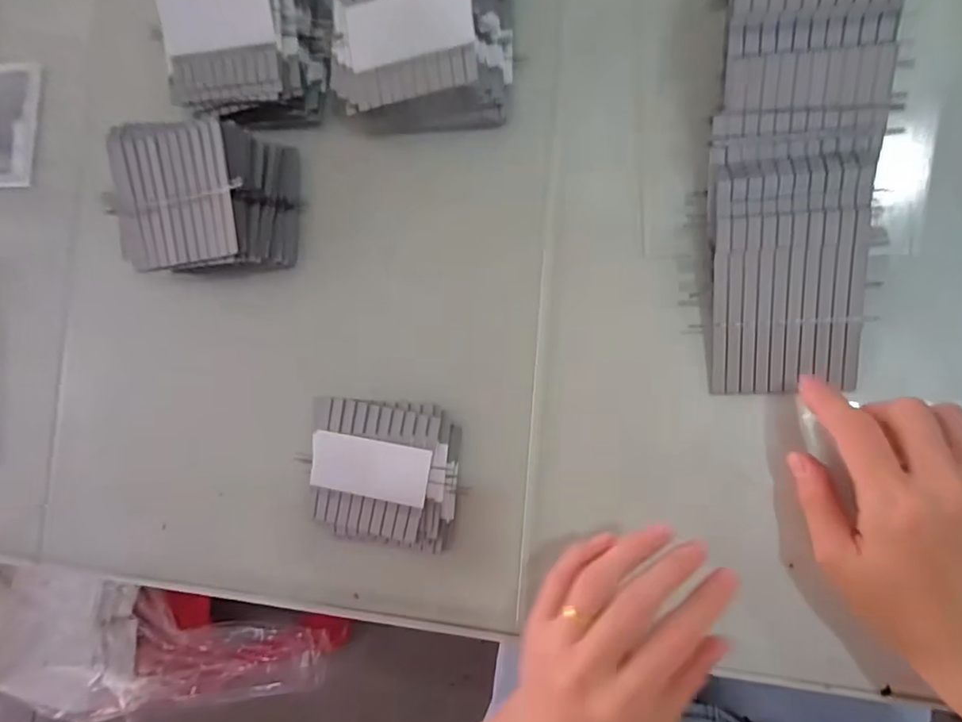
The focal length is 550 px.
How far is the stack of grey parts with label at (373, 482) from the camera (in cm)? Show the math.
Edges: (385, 401), (385, 543)
Physical size ≈ 8.9 cm
Apparent size = 543 - 401 = 142 px
Distance from the camera = focal length × physical size / apparent size = 550 × 8.9 / 142 = 34.5 cm
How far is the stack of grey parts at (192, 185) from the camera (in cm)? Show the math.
Edges: (110, 194), (301, 194)
Physical size ≈ 12.4 cm
Apparent size = 301 - 110 = 191 px
Distance from the camera = focal length × physical size / apparent size = 550 × 12.4 / 191 = 35.7 cm
